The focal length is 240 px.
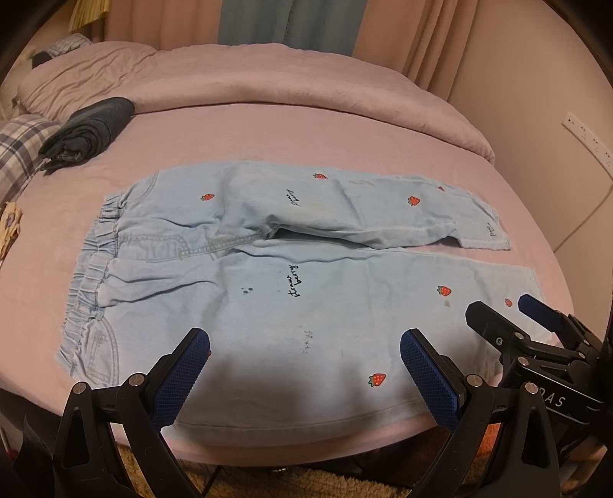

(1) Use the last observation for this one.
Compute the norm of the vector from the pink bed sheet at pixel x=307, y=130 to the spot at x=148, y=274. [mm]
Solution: 393 mm
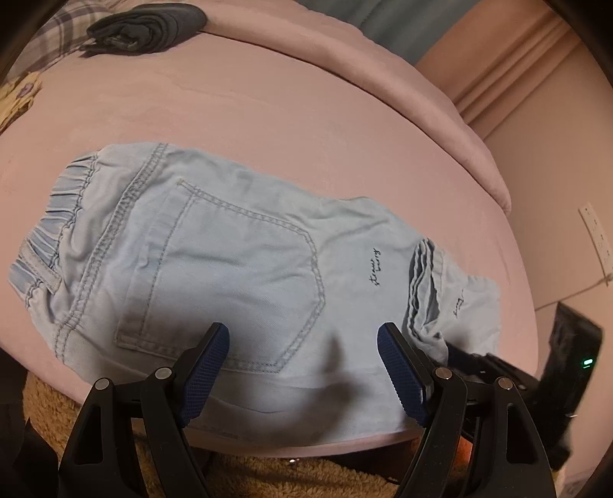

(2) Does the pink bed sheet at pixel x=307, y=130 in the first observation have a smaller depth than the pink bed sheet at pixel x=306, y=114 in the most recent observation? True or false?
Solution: false
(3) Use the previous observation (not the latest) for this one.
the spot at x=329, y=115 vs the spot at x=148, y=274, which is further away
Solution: the spot at x=329, y=115
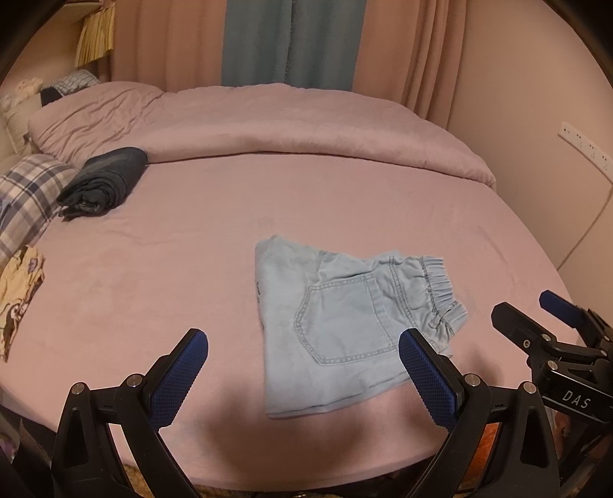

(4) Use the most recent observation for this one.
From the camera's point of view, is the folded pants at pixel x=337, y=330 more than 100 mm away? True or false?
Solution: true
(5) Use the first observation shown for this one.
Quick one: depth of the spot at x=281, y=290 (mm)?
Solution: 211 mm
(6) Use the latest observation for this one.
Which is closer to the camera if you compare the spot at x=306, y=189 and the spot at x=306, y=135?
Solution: the spot at x=306, y=189
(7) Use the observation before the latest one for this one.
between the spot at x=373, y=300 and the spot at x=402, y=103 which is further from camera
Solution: the spot at x=402, y=103
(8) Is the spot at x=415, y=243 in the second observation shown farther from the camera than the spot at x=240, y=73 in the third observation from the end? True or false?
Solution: false
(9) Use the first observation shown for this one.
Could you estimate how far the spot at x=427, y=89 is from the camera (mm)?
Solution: 1060 mm
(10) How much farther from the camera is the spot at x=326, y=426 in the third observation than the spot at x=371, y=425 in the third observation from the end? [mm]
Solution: 29 mm
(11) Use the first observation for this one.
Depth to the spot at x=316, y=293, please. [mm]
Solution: 215 mm
